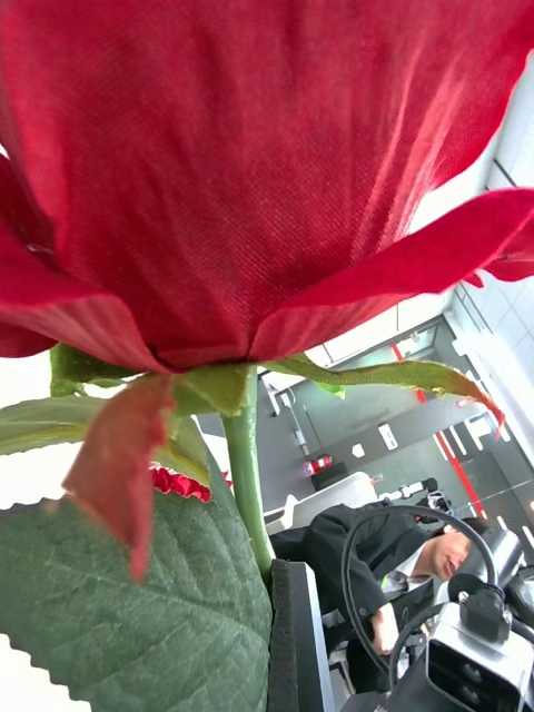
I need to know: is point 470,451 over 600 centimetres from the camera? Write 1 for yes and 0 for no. 0
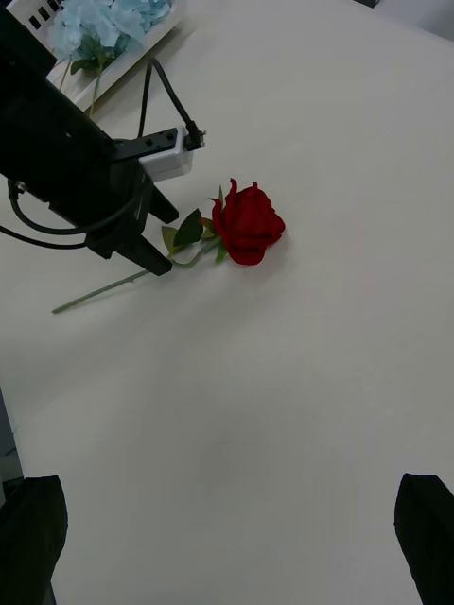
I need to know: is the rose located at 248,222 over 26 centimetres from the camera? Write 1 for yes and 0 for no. 1
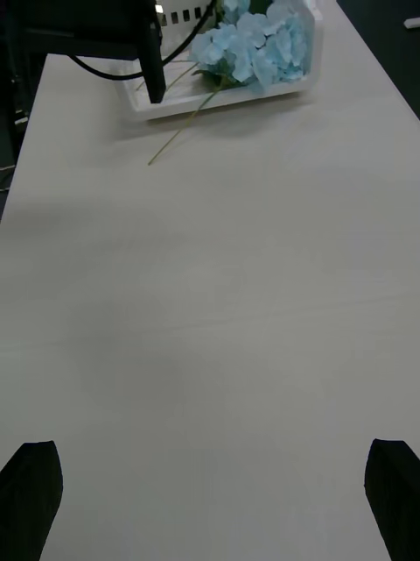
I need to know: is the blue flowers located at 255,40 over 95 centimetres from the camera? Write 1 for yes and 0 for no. 0
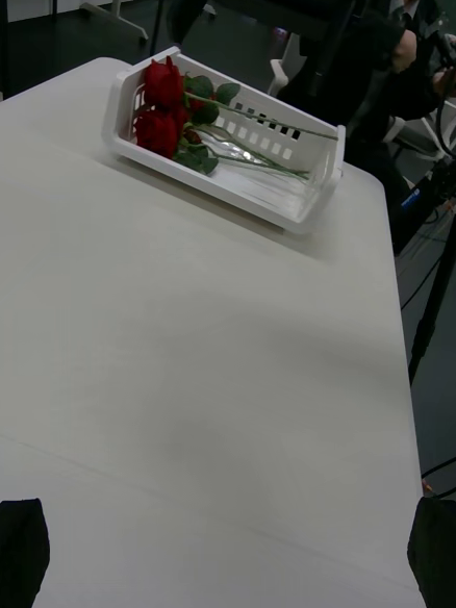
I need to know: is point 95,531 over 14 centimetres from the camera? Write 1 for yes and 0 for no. 1
